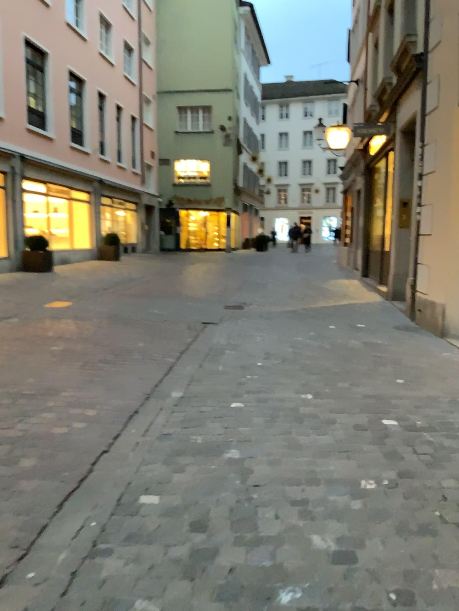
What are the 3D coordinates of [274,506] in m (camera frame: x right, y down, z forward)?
(0.21, 0.94, 2.30)

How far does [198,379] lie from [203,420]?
0.89 m

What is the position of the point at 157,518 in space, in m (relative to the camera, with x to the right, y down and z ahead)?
(-0.31, 0.96, 2.22)

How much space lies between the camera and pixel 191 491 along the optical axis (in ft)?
8.02

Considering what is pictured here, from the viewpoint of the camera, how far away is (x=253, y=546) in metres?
2.00

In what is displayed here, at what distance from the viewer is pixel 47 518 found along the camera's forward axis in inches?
87.6

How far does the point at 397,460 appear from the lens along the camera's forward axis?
2729 mm

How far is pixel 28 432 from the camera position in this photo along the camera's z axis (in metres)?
3.09

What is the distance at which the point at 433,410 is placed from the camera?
11.2 ft

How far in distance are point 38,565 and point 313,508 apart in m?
1.16

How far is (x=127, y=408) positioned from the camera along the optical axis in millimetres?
3551

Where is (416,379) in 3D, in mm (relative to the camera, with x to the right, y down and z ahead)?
(1518, 655, 4117)

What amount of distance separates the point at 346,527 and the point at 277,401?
161cm

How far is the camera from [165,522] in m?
2.19

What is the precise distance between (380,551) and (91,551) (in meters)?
1.13

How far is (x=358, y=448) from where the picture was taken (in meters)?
2.89
